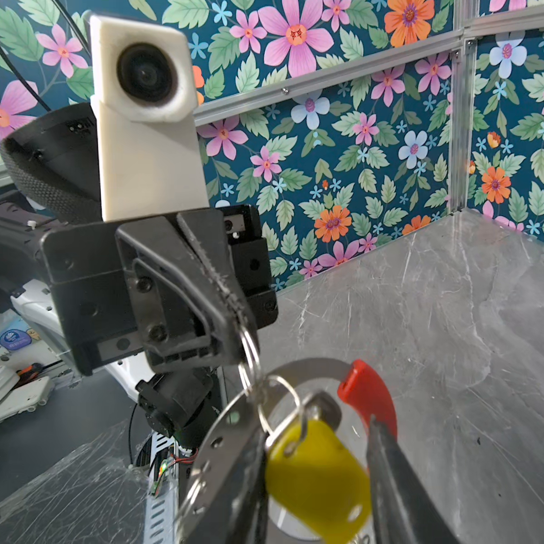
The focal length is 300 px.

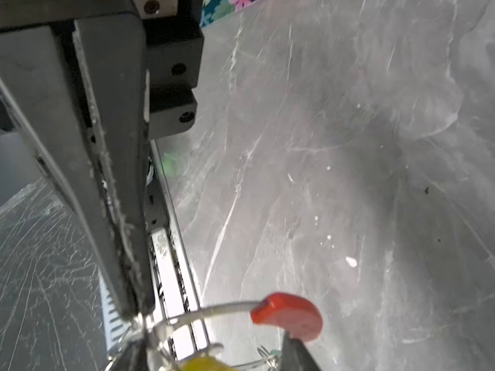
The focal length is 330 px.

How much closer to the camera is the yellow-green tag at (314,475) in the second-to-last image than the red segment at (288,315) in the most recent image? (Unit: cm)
4.3
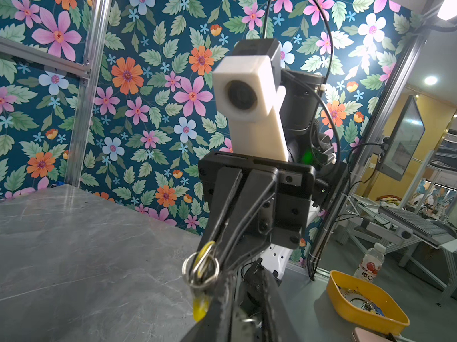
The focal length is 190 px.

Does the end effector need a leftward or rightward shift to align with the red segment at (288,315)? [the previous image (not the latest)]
right
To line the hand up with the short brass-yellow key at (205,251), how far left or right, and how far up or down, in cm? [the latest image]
2.3 left, 0.3 up
